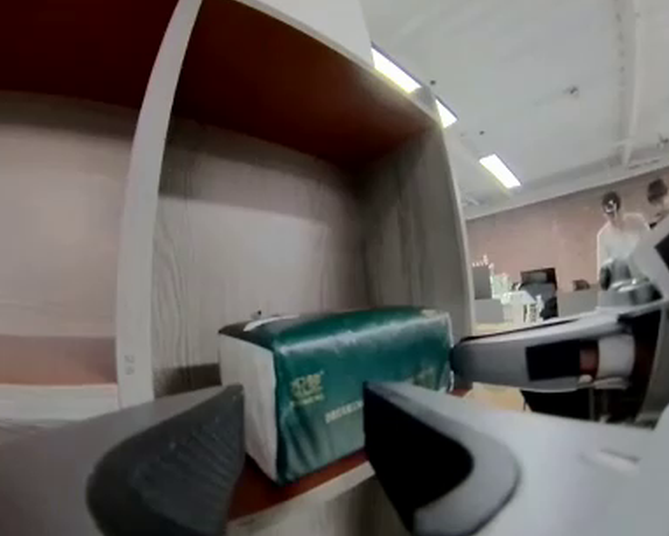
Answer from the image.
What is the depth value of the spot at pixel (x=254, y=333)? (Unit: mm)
approx. 134 mm
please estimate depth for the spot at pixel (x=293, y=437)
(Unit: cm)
approx. 10.5 cm
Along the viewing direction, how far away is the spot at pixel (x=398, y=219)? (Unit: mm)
approx. 297 mm
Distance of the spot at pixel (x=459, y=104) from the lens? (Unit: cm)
approx. 227.1 cm
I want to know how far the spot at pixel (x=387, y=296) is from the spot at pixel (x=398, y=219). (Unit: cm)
approx. 8.9 cm
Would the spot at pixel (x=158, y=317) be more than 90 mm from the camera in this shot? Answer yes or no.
yes
